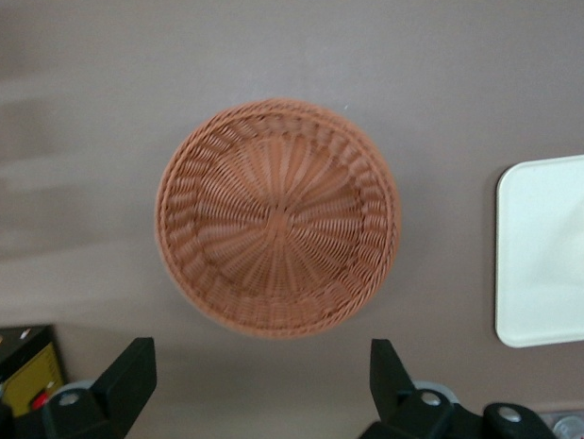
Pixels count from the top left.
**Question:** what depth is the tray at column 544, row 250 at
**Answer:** 49.7 centimeters

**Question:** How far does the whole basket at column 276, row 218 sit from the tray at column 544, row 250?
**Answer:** 37.0 centimeters

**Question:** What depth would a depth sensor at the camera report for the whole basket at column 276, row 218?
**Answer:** 47.7 centimeters

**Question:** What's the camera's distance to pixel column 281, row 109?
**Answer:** 40.4 centimeters

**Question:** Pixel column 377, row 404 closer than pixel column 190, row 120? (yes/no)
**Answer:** yes

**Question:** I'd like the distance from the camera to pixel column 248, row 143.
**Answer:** 45.7 centimeters

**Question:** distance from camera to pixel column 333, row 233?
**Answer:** 48.1 centimeters

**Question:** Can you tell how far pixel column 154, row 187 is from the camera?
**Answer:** 48.3 centimeters

